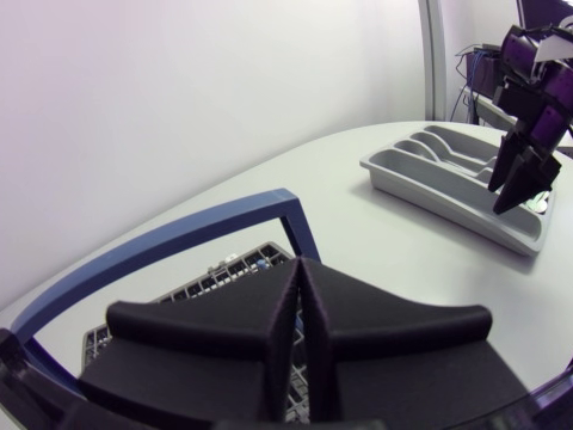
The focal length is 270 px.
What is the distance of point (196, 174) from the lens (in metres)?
0.63

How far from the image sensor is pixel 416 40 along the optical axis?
900 mm

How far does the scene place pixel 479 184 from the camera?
1.206 ft

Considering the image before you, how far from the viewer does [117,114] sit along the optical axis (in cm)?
45.8

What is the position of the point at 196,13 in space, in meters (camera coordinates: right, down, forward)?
(-0.208, -0.439, 0.454)

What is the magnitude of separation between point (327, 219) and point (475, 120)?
1165 mm

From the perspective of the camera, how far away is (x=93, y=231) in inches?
20.19

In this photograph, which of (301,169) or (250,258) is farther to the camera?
(301,169)

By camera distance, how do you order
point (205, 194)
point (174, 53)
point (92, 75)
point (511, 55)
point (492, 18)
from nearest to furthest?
point (511, 55)
point (92, 75)
point (174, 53)
point (205, 194)
point (492, 18)

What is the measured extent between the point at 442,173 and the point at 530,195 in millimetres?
225

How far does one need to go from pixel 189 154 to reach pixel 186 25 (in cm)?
30.3

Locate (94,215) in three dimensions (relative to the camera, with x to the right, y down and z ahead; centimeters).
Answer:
(-43.6, 1.0, 50.5)

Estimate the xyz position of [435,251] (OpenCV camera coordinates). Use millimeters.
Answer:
(212, 56, 345)

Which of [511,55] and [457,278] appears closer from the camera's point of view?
[511,55]

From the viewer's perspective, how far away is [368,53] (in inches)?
31.00

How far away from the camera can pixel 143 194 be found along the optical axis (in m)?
0.56

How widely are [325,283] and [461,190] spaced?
44.8cm

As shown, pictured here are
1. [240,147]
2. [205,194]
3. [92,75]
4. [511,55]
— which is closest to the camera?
[511,55]

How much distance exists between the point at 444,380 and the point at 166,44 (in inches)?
25.11

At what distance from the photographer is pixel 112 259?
0.362 feet

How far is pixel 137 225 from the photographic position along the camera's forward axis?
0.58 m

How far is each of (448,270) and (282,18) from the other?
68.4 centimetres
